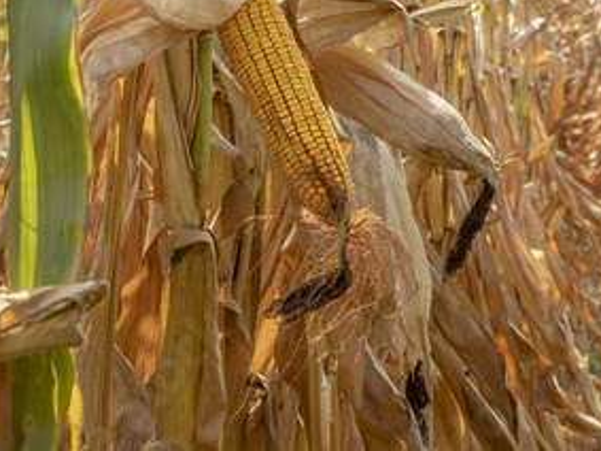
End to end, the dark corn silk tuft at (468, 230) spans about 0.08 m.
Going straight from the dark corn silk tuft at (468, 230) to the curled dry leaf at (402, 222) covers 0.05 m.
